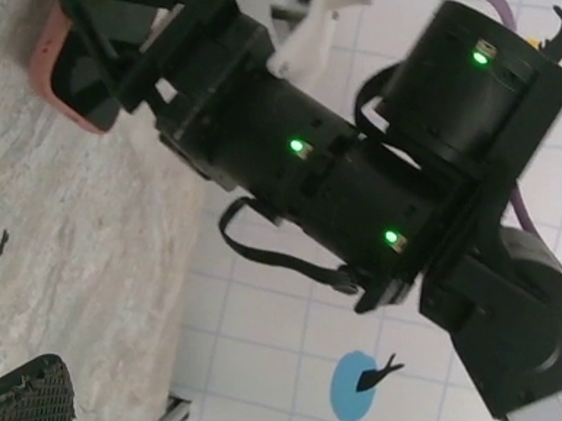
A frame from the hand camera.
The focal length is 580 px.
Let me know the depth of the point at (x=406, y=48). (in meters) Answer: Its depth is about 0.606 m.
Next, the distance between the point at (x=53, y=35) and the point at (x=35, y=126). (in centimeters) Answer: Roughly 5.7 cm in a straight line.
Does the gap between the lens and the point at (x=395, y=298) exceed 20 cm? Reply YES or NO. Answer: YES
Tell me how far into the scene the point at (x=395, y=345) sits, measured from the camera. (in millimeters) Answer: Estimated at 634 mm.
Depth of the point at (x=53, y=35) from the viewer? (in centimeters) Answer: It's about 28.6 cm away.
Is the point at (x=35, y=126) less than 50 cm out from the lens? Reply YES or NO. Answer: YES
